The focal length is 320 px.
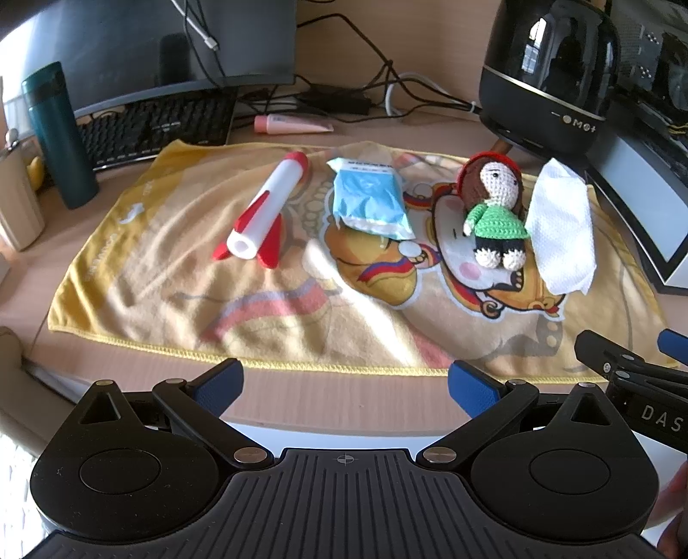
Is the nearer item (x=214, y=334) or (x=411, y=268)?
(x=214, y=334)

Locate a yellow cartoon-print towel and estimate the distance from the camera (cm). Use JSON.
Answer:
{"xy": [142, 275], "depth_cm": 26.1}

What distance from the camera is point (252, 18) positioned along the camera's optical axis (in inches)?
12.44

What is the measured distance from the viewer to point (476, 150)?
0.461 metres

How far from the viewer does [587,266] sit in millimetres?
259

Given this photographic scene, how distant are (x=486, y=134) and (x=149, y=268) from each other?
0.580m

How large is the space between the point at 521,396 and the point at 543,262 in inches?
10.09

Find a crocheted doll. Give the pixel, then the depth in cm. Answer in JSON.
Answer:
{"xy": [494, 206], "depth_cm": 29.6}

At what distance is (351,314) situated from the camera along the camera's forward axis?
0.820 feet

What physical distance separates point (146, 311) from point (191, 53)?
15.10 inches

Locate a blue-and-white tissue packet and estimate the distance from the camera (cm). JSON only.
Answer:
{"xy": [369, 199], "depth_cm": 27.9}

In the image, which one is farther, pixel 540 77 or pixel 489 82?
pixel 489 82

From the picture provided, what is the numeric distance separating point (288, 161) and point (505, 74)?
0.318 meters

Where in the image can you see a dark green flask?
(58, 133)

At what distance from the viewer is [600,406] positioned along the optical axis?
0.065 metres

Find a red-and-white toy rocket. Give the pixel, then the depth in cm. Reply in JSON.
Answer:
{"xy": [264, 211], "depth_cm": 28.7}

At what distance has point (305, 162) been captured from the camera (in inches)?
14.09

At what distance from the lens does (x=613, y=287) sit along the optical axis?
282 mm

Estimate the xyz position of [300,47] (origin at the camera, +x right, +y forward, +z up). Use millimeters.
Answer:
(-79, 465, 428)

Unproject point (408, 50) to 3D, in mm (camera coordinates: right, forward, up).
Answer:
(118, 465, 424)

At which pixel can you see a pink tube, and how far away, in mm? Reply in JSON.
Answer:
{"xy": [292, 125], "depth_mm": 441}

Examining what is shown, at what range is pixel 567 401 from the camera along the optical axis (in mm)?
72

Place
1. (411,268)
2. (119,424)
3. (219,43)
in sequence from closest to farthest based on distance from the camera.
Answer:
(119,424), (411,268), (219,43)
